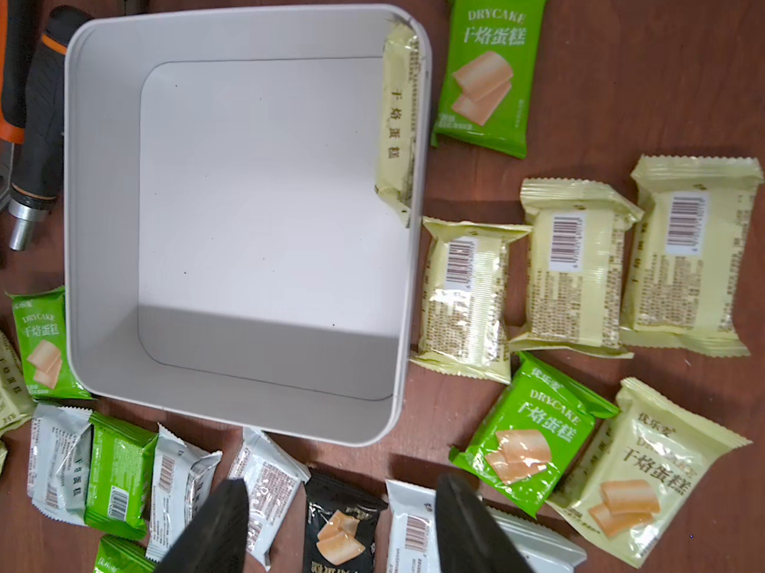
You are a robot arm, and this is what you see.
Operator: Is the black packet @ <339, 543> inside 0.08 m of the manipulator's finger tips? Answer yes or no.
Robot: no
